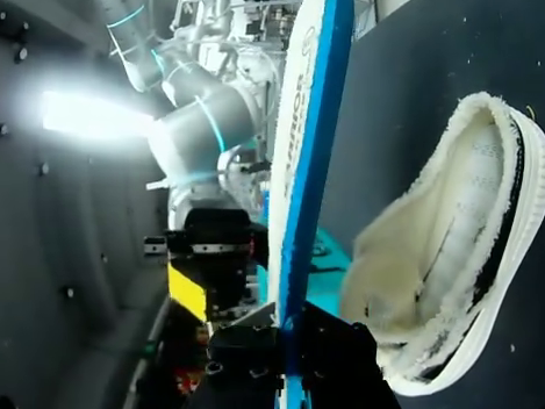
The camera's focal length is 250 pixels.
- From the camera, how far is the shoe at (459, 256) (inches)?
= 6.0
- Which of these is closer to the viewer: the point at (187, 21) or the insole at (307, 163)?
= insole at (307, 163)
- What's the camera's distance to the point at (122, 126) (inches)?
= 90.0
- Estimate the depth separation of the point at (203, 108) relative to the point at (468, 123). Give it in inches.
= 8.6
